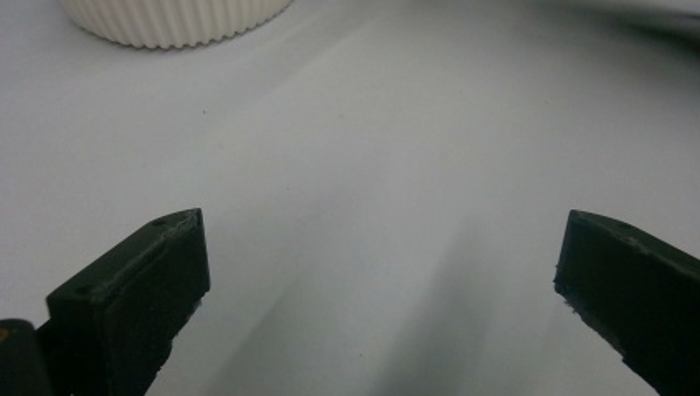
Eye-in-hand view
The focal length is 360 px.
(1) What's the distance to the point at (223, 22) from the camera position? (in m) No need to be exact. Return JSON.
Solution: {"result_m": 0.20}
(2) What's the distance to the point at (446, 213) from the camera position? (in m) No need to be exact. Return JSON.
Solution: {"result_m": 0.15}
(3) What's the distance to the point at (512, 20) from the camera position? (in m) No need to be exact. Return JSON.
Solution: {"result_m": 0.26}
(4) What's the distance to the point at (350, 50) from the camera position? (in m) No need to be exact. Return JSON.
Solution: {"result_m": 0.22}
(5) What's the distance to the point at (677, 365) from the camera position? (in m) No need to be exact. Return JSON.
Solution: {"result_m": 0.06}
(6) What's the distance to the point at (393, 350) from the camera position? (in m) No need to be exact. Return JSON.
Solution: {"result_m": 0.12}
